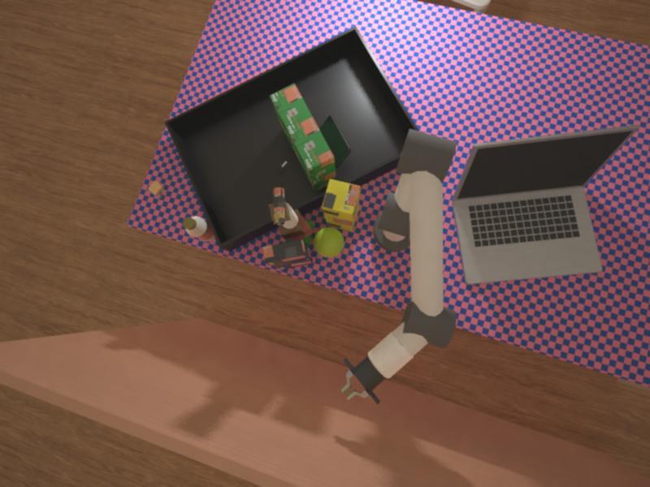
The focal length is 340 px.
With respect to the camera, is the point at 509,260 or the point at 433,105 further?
the point at 433,105

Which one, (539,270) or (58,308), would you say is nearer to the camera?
(539,270)

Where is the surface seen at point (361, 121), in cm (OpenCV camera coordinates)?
(10.7, -35.3, 98.3)

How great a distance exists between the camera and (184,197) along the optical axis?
992 mm

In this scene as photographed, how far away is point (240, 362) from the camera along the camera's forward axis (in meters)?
1.147

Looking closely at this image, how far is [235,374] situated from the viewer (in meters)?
1.006

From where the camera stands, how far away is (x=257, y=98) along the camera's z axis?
102.2 cm

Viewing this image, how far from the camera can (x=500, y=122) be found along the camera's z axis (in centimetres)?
95.3

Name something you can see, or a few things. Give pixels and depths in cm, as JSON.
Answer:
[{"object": "laptop", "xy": [531, 205], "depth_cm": 89.7}, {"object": "box", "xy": [341, 204], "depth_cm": 75.2}, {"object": "battery", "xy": [279, 206], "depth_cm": 65.0}, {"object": "plug", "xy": [156, 188], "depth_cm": 98.8}]

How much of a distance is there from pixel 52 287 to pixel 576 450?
256.3cm

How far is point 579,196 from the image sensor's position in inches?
35.07

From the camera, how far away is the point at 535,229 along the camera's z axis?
2.905 feet

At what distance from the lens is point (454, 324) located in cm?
69.9

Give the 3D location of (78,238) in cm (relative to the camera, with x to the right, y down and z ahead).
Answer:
(-133.0, -2.8, 183.9)

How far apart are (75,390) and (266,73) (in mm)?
869

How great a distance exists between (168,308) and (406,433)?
4.276 feet

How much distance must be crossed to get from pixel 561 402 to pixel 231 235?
5.296ft
